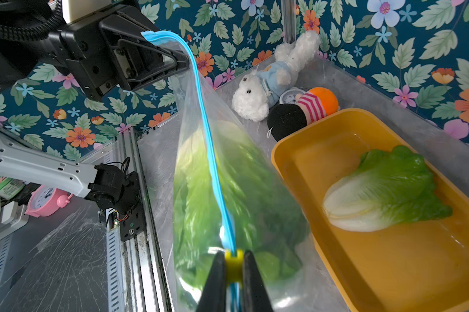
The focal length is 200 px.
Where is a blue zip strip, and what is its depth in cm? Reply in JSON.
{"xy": [163, 37], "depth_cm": 17.4}
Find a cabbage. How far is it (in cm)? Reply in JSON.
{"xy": [384, 195], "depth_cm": 33.2}
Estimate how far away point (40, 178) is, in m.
0.413
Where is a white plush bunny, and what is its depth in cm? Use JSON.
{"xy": [263, 85], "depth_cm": 56.7}
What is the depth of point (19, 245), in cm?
63.1
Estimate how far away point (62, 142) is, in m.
0.704
